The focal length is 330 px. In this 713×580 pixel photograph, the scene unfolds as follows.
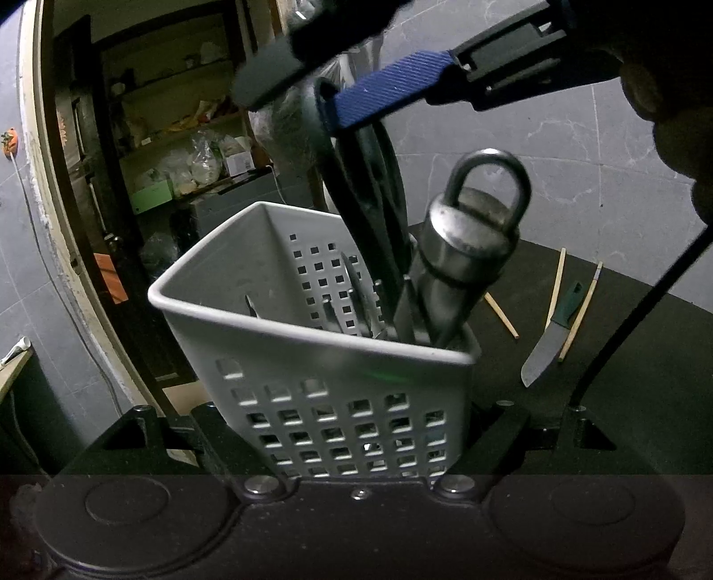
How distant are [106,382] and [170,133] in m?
1.521

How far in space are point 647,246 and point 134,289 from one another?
176.4cm

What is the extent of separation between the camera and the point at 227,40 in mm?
1402

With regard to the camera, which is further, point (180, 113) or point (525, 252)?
point (180, 113)

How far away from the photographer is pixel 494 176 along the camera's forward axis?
504 millimetres

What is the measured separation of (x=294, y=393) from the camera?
87 millimetres

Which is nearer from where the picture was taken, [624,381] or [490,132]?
[624,381]

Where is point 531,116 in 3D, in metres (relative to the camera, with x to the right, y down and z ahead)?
(0.244, -0.277, 0.382)

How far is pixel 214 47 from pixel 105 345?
5.937ft

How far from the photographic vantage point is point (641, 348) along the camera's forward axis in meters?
0.237

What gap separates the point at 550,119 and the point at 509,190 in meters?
0.150

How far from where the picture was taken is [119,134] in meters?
1.352

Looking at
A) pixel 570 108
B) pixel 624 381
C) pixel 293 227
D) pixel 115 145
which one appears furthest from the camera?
pixel 115 145

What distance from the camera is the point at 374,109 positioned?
0.088 metres

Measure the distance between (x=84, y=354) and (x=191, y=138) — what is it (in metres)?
1.505

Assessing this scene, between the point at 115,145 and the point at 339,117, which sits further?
the point at 115,145

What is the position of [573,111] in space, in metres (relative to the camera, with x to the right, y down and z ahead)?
(0.275, -0.257, 0.317)

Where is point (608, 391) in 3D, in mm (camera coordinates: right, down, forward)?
(197, 67, 211)

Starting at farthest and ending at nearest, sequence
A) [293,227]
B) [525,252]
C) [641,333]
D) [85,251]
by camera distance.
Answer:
[85,251] → [525,252] → [641,333] → [293,227]

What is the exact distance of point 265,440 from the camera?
0.097 m

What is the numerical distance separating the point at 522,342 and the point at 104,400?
3.219 feet

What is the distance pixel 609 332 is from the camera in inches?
10.54

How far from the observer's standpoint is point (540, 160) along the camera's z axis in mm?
406
